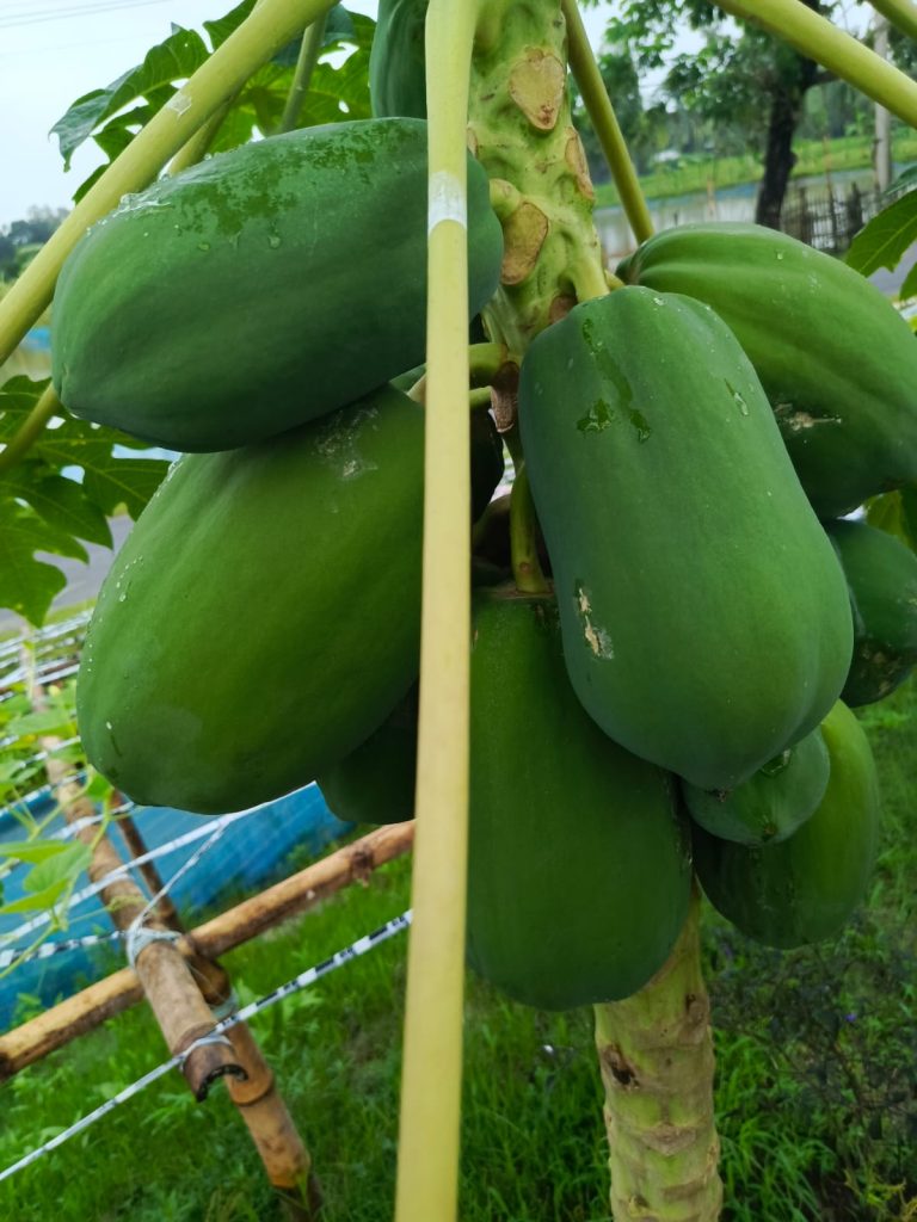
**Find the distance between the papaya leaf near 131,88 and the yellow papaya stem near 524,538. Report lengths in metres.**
0.47

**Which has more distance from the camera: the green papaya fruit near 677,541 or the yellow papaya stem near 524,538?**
yellow papaya stem

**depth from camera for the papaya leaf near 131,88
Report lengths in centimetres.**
113

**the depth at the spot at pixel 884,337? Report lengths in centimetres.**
87

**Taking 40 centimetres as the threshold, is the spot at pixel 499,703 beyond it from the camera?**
Yes

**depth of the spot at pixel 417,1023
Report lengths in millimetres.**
599

